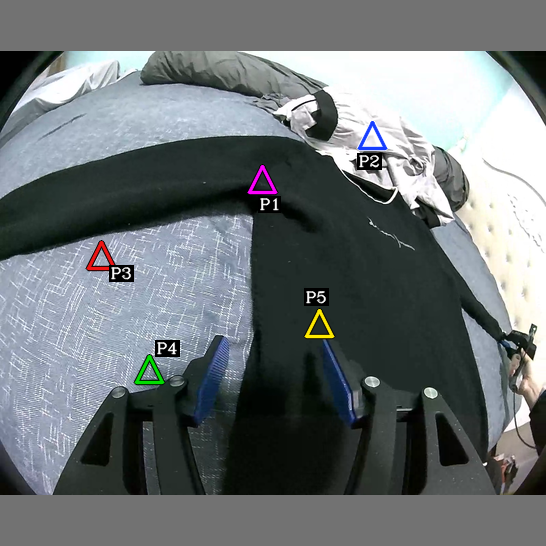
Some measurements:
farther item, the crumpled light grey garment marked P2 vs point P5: crumpled light grey garment marked P2
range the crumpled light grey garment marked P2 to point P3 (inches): 20.5
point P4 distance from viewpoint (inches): 4.2
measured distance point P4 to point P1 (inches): 7.9
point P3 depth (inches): 4.9
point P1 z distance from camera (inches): 8.0
